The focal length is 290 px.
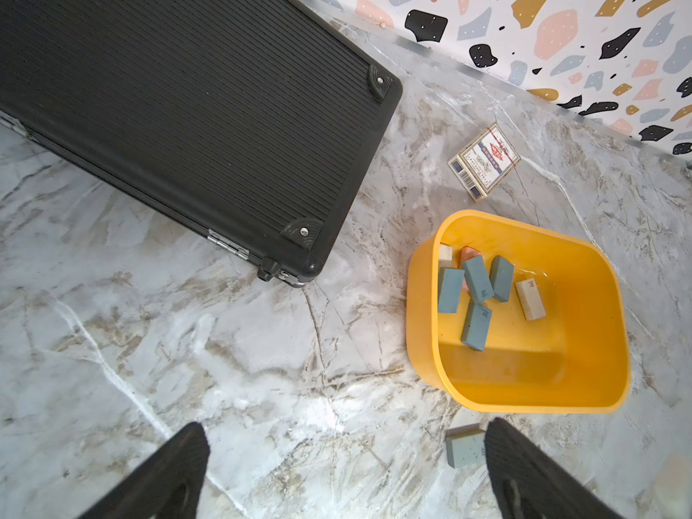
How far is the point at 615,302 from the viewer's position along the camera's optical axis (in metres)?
0.312

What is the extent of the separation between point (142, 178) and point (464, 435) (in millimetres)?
339

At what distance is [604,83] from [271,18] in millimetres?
515

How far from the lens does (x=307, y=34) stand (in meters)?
0.257

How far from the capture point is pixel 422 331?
0.244 m

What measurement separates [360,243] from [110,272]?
0.689ft

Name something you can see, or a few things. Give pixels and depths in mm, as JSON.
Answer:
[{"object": "card pack", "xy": [484, 159], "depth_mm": 356}, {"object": "black case", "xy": [161, 113], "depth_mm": 205}]

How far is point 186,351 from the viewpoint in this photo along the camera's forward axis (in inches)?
9.00

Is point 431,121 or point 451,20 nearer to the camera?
point 431,121

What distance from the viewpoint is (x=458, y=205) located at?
0.353 metres

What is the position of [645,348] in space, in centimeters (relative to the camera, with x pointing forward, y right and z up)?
(41.4, 43.0, -11.9)

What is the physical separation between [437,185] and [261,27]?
0.743 feet

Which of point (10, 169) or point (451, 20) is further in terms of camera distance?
point (451, 20)

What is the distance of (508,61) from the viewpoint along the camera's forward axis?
43.7 cm

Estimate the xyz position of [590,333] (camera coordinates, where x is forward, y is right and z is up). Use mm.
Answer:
(330, 279, -80)

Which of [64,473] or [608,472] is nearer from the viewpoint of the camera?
[64,473]

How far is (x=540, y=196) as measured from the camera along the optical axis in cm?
40.6

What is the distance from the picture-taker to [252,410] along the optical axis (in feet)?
0.768
